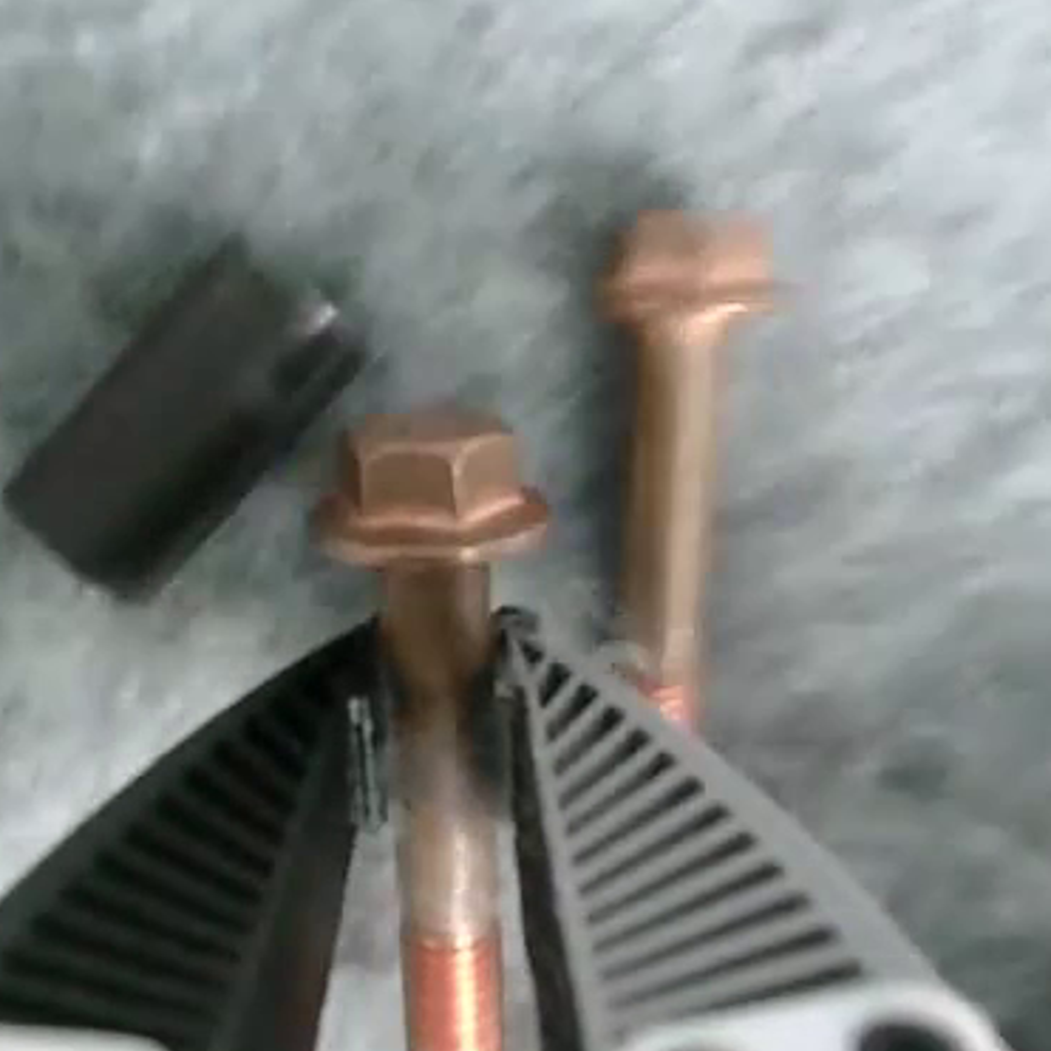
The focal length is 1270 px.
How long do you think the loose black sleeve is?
0.033 meters.
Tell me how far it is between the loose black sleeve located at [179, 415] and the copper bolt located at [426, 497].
0.023 meters.
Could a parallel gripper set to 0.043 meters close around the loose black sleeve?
Yes.
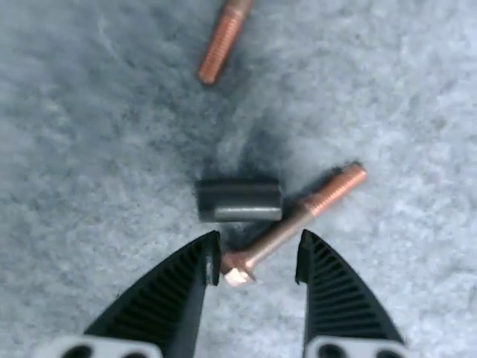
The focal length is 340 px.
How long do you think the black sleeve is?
0.034 meters.
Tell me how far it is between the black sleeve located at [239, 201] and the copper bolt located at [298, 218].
0.027 meters.
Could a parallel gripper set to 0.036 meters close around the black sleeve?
Yes.
